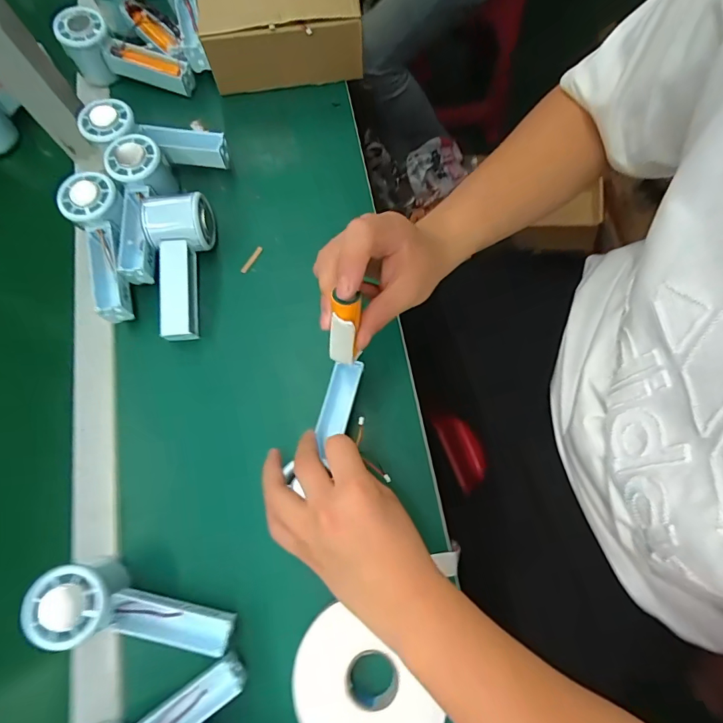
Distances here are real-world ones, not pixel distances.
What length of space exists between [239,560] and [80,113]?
49.5 cm

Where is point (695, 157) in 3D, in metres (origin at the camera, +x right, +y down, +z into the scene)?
(0.221, -0.135, 0.286)

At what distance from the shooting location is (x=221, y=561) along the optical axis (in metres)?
0.419

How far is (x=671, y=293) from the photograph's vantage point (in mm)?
305

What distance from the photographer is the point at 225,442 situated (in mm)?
450

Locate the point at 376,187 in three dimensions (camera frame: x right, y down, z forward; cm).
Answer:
(4.6, -53.8, 133.4)

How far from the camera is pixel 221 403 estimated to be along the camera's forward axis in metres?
0.446

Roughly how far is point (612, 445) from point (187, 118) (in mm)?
598

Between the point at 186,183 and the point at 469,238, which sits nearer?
the point at 469,238

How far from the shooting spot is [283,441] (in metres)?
0.459

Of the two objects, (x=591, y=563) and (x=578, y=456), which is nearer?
(x=578, y=456)

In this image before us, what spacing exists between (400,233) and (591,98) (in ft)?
0.690

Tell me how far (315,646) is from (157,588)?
159 millimetres

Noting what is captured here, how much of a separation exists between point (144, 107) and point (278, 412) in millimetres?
436

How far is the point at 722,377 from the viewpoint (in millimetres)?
261

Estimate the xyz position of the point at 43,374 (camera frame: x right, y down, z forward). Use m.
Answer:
(-0.511, 0.021, 0.694)

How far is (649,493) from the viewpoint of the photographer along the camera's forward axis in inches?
12.21

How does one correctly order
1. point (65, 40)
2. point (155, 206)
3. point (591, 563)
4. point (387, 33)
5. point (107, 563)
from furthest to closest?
point (387, 33)
point (591, 563)
point (65, 40)
point (155, 206)
point (107, 563)

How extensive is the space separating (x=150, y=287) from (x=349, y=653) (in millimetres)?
400

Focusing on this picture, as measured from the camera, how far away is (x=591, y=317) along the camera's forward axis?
45.5 centimetres

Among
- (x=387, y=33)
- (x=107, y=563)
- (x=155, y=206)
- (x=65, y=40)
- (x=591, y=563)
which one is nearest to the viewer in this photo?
(x=107, y=563)

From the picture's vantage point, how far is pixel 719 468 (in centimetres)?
26.3

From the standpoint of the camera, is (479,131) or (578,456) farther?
(479,131)
